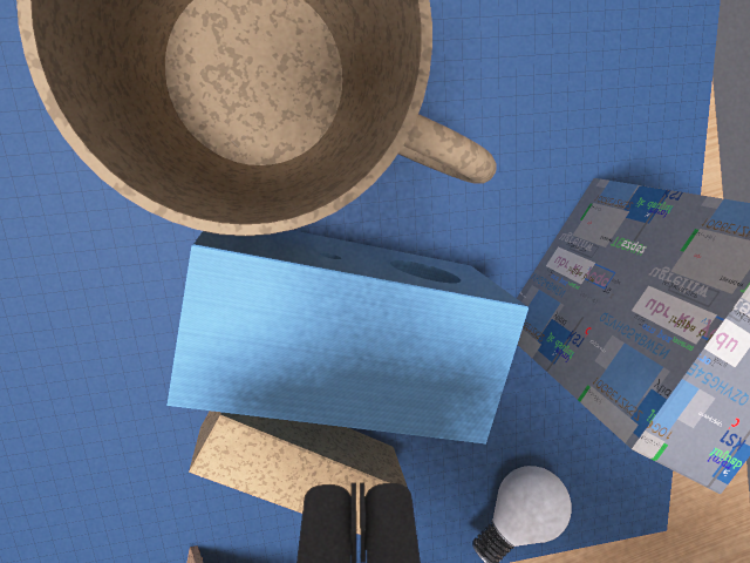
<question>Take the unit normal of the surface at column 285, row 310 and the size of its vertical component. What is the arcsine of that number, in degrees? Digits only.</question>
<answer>90</answer>
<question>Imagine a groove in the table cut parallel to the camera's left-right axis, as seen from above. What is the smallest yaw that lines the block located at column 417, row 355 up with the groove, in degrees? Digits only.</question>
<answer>13</answer>
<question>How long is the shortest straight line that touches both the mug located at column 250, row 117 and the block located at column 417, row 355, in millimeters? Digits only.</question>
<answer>14</answer>
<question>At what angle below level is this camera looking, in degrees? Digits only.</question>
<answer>71</answer>
